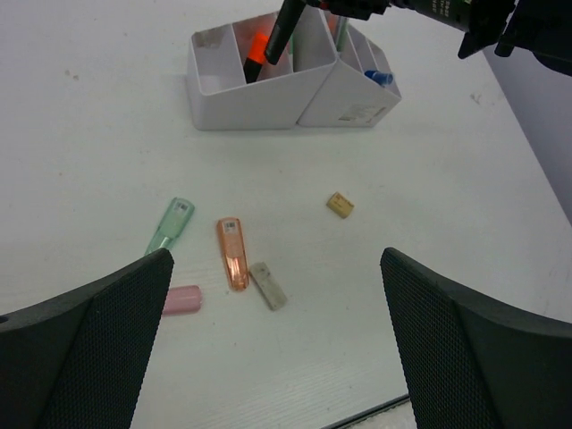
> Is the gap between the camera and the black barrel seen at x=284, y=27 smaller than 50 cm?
Yes.
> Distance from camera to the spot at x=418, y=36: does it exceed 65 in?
No.
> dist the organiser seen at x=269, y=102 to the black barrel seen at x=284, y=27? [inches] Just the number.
4
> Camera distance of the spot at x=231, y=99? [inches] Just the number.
16
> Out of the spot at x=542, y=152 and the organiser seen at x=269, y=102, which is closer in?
organiser seen at x=269, y=102
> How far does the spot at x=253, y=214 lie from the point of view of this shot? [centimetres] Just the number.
44
